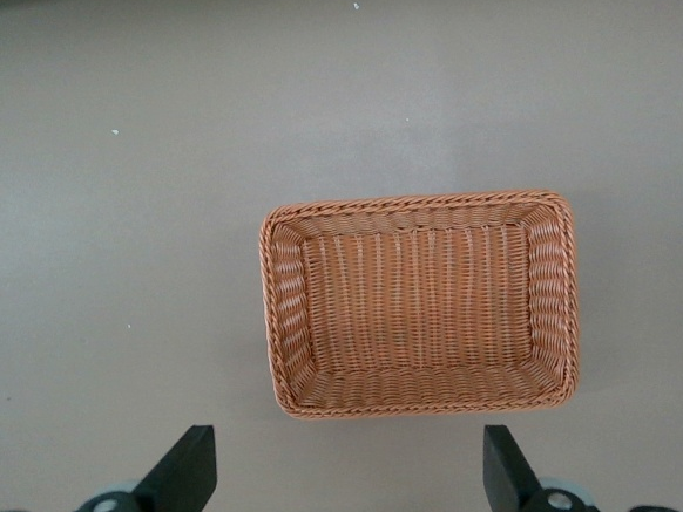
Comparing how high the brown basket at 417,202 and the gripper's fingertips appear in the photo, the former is higher.
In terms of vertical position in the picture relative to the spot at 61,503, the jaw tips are further up.
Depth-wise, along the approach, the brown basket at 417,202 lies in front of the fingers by 13 in.
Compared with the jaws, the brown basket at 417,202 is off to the right.
